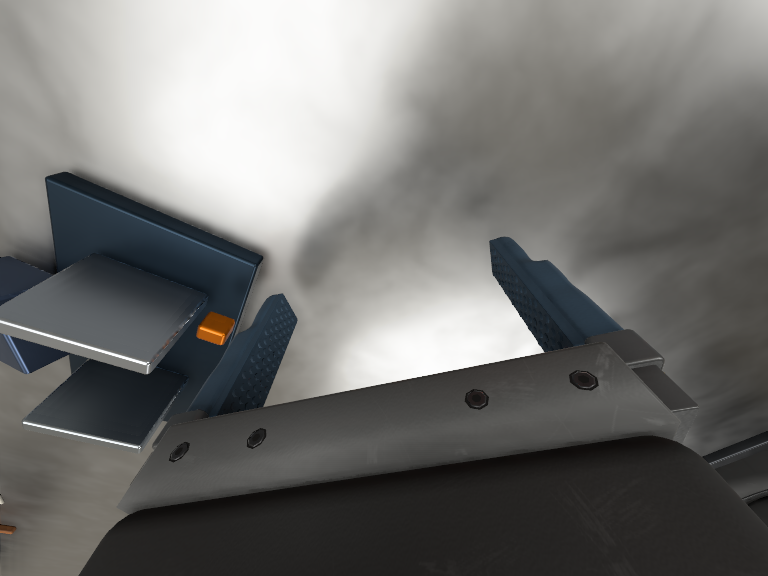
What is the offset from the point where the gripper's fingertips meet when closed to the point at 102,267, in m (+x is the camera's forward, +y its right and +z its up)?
(-0.005, -0.148, 0.008)

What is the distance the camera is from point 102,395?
0.181 metres

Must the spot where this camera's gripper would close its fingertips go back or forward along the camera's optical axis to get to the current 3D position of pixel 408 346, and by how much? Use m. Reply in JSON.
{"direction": "forward", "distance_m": 0.058}

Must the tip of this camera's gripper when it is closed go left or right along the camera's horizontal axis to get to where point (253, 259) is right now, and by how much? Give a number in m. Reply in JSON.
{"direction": "left", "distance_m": 0.074}

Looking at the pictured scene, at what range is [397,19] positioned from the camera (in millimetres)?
109

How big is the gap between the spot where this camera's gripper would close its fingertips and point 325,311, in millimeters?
59

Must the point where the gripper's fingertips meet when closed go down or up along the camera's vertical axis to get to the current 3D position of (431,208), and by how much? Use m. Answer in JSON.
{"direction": "up", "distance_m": 0.039}

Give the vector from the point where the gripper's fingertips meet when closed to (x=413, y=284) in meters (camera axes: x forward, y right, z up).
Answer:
(0.026, 0.018, 0.000)

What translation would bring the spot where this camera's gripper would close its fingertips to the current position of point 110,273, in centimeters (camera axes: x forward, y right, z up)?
(-0.5, -14.3, 0.5)

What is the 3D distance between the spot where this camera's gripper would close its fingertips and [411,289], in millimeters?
33

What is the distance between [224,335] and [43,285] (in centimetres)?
7.9

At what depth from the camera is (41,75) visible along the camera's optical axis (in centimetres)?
12.0

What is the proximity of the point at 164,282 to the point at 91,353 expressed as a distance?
4.9 centimetres

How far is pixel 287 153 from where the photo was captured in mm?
137

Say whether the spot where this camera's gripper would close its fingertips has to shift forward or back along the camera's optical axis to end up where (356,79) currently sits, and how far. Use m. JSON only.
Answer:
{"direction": "back", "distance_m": 0.034}

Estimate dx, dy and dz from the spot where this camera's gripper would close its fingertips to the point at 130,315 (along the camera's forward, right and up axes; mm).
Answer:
(-16, -123, -16)

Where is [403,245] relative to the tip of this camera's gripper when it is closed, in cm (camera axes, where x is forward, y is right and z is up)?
(1.0, 1.0, 2.2)

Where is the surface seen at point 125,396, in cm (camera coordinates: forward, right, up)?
(18.6, -16.8, -7.0)

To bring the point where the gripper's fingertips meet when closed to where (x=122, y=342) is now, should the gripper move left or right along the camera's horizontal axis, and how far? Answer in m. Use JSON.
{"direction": "left", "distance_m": 0.118}

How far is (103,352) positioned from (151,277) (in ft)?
0.164
